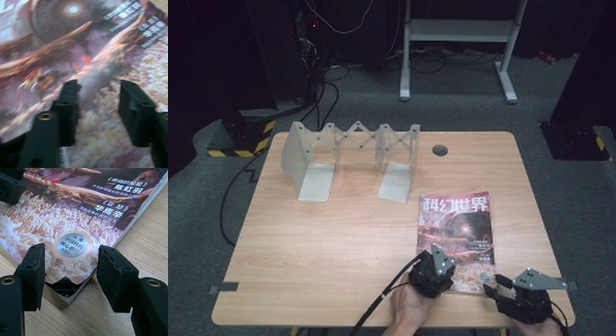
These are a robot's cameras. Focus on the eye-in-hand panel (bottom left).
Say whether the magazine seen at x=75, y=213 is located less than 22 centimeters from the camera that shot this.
yes

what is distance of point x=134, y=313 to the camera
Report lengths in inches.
2.9 inches

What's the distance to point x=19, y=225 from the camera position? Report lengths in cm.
13.1 centimeters

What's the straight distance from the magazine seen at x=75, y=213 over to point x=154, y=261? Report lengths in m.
0.076 meters

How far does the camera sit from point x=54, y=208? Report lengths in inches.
5.8 inches

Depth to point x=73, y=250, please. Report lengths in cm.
10.8 centimeters

